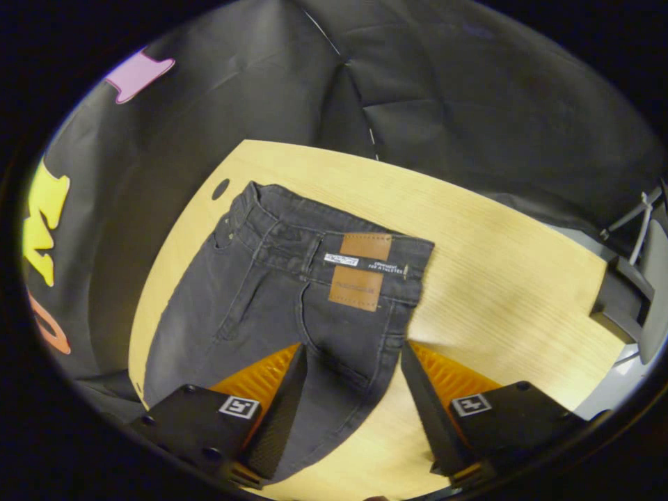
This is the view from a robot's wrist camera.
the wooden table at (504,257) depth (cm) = 13.1
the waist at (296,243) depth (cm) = 23.1
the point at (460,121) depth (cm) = 51.7
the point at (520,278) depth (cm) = 12.0
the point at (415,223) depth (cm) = 17.7
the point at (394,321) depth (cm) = 15.6
